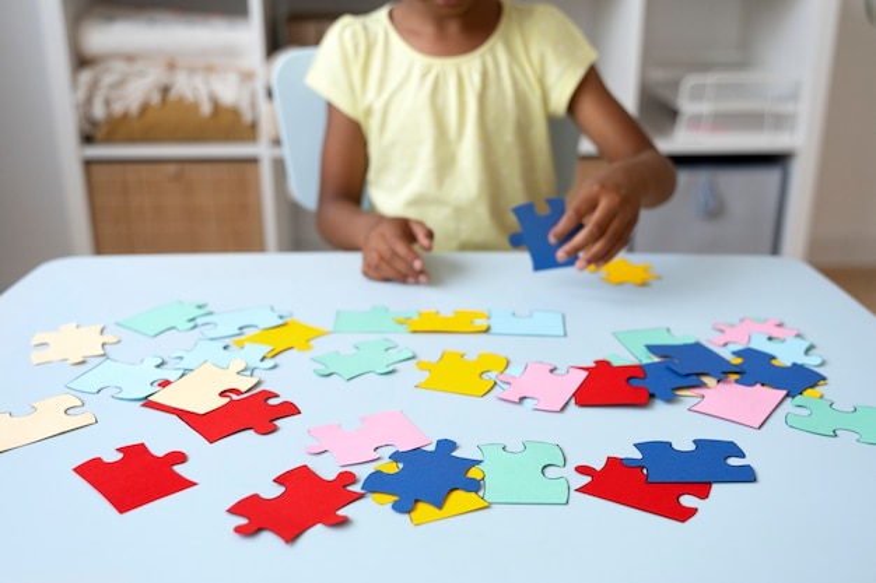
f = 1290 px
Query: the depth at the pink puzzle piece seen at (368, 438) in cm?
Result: about 87.6 centimetres
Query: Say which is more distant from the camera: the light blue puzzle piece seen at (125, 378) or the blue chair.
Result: the blue chair
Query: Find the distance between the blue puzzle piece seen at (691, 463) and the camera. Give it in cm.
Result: about 84.4 centimetres
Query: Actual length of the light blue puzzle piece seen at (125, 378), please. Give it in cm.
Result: about 8.6 centimetres
